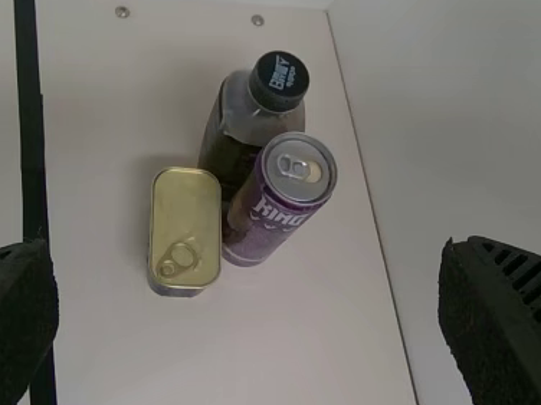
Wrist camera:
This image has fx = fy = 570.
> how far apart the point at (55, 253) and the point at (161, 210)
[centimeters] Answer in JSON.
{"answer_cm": 9.5}
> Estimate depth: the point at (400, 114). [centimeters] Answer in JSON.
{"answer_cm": 52.2}
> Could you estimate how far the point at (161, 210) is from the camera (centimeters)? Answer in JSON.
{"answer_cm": 45.3}
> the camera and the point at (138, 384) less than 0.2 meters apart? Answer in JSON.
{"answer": false}
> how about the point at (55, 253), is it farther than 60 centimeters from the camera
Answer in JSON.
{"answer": false}
